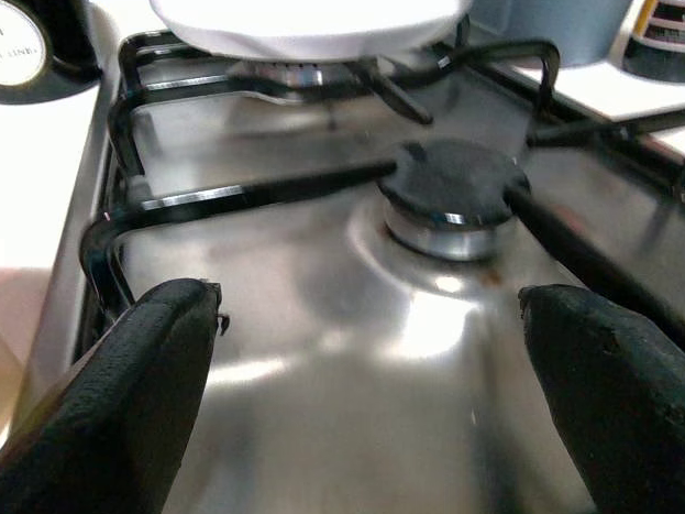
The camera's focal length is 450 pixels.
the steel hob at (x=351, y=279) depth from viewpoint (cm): 14.5
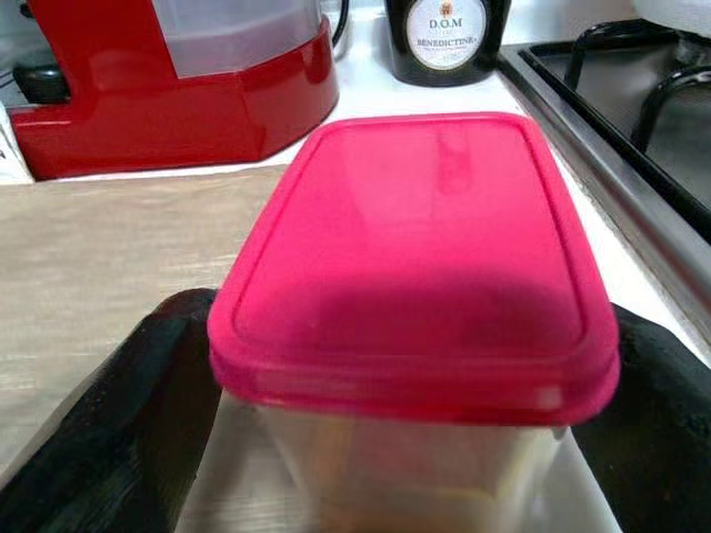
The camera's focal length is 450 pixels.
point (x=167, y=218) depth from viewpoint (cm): 22.9
